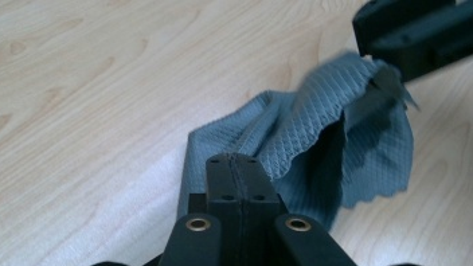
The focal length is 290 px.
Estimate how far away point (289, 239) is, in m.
0.066
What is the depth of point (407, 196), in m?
0.178
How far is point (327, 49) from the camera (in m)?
0.250
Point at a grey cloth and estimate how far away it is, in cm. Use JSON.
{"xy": [309, 135], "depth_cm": 9.5}
